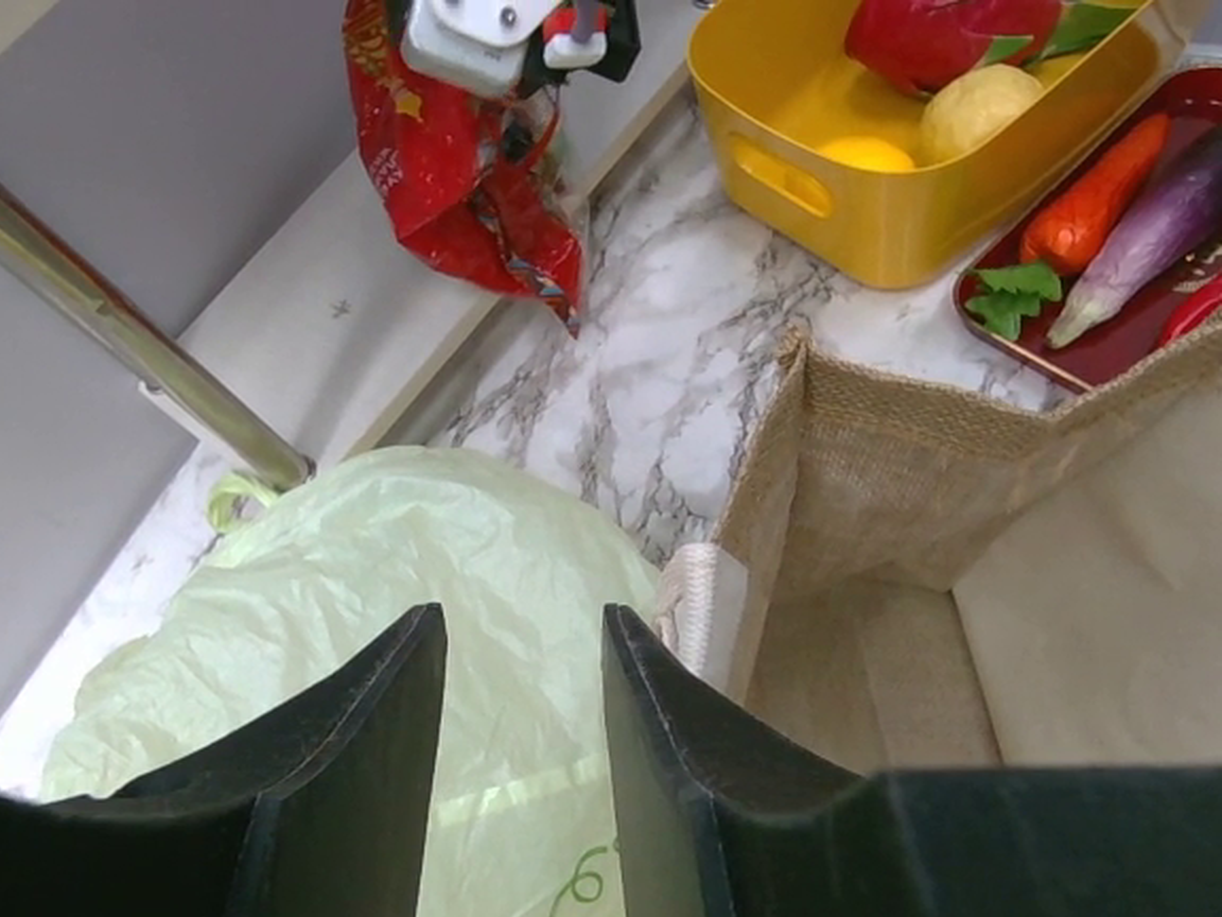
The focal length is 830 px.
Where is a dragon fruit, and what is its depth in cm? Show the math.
Pixel: (921, 43)
Endpoints: (845, 47), (1044, 47)
Span in the image = 1044 - 845 = 199 px
Actual span ≈ 12.3 cm
Distance from the camera = focal length * actual span / span in the image = 830 * 12.3 / 199 = 51.3 cm
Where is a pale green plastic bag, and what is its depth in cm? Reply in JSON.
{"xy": [404, 529], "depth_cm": 39.8}
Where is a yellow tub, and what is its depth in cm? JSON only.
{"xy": [781, 90], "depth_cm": 59.3}
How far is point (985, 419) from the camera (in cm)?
22.4
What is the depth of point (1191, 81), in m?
0.519
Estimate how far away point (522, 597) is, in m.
0.392
